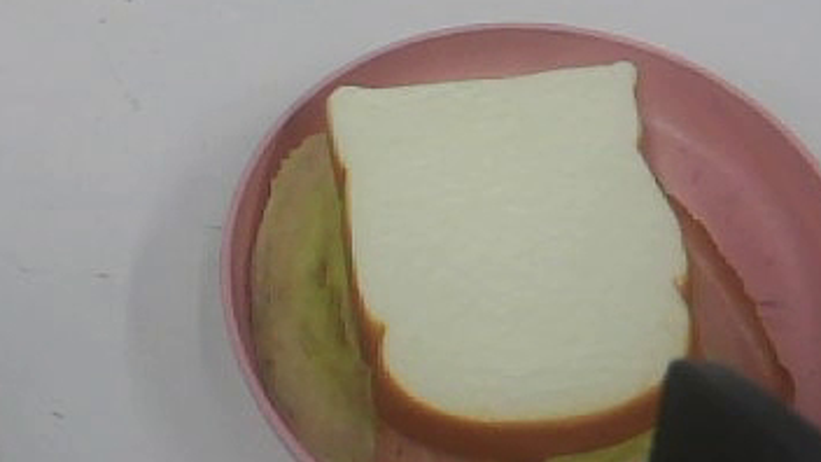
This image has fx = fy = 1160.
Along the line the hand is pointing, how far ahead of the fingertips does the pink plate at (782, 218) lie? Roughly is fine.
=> 0.27 metres
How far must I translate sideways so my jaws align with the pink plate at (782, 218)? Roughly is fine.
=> 0.17 metres to the right
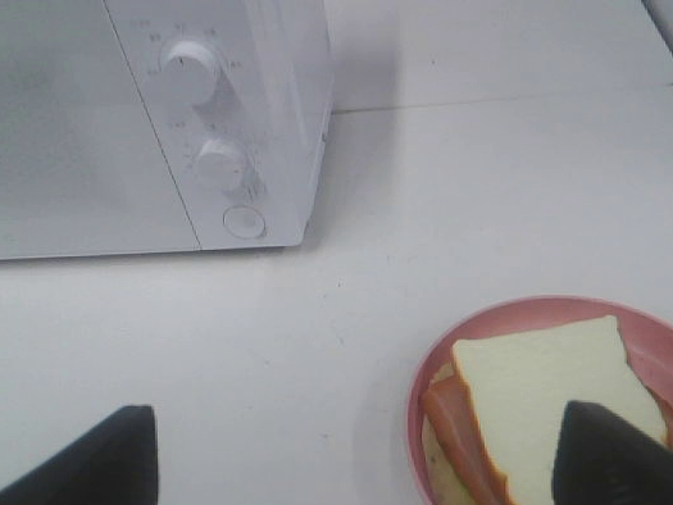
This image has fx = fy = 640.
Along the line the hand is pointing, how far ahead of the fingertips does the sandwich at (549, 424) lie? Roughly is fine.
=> 0.22 metres
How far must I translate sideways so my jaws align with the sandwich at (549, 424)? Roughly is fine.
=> 0.12 metres to the right
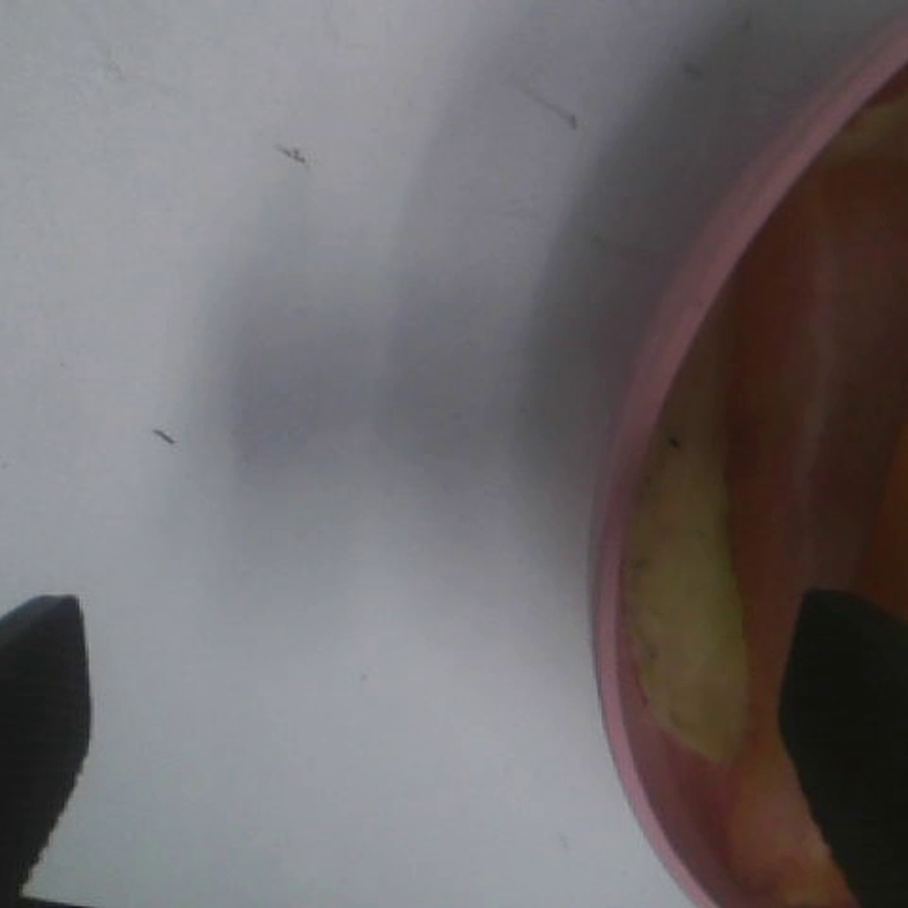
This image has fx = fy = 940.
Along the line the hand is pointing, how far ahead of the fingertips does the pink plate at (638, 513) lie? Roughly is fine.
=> 0.05 metres
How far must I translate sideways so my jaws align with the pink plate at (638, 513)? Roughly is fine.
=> 0.04 metres to the right
